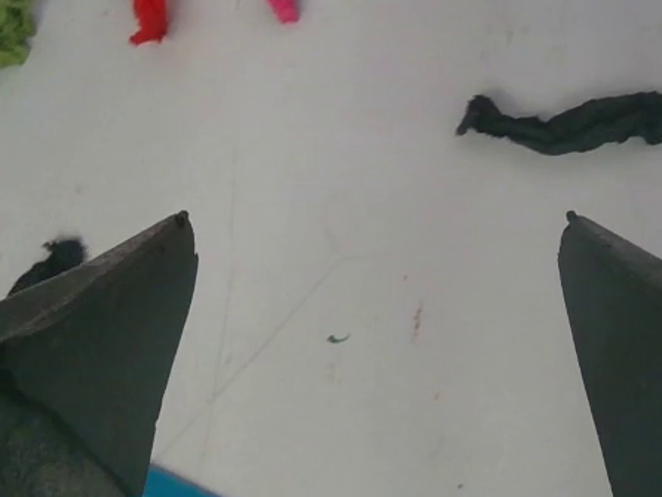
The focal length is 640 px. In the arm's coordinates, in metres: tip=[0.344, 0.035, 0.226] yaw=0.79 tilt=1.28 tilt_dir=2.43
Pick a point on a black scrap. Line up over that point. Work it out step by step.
Black scrap: at (650, 116)
Where the gripper would land: (459, 330)
Offset right in the image ≈ 0.112 m
Offset up in the image ≈ 0.111 m
Image right, in the arm's axes = (cos(yaw), sin(yaw)) = (cos(0.79), sin(0.79)) = (0.704, 0.710)
Image up, in the arm's axes = (-sin(yaw), cos(yaw)) = (-0.710, 0.704)
Move = offset right * image right + offset up * image up = 0.112 * (0.704, 0.710) + 0.111 * (-0.710, 0.704) = (0.000, 0.158) m
New position = tip + move = (0.344, 0.035) + (0.000, 0.158) = (0.344, 0.193) m
Length of the move = sqrt(0.000^2 + 0.158^2) = 0.158 m
Lined up to begin with (within 0.02 m)? 0.158 >= 0.02, so no
